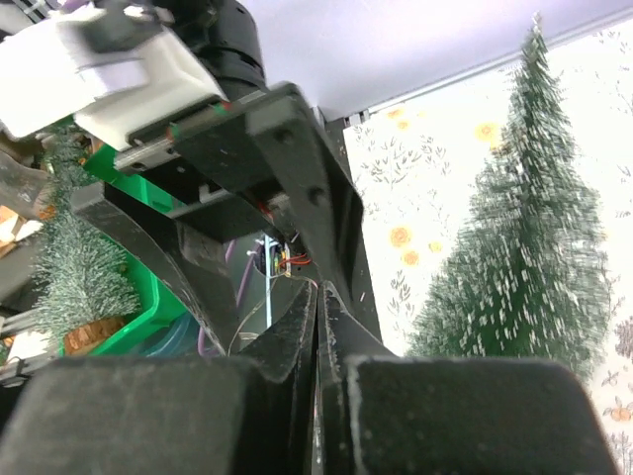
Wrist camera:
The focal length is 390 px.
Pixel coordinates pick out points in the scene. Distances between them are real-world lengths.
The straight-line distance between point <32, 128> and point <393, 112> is twenty-six inches.
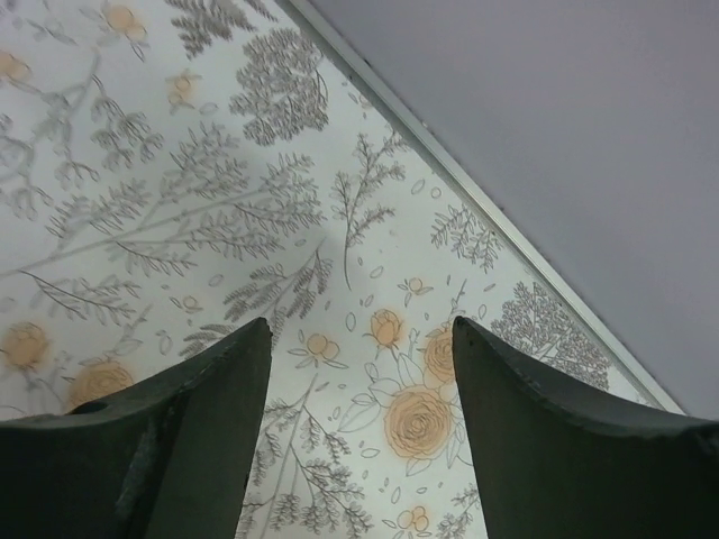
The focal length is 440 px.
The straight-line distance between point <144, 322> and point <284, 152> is four inches.
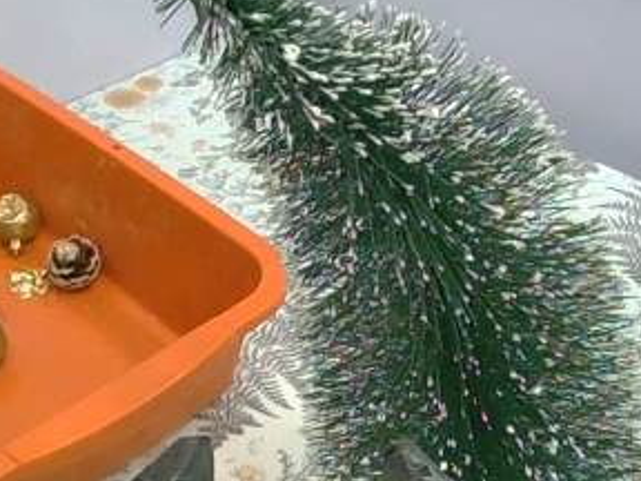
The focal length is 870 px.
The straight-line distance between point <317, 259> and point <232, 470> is fifteen inches.
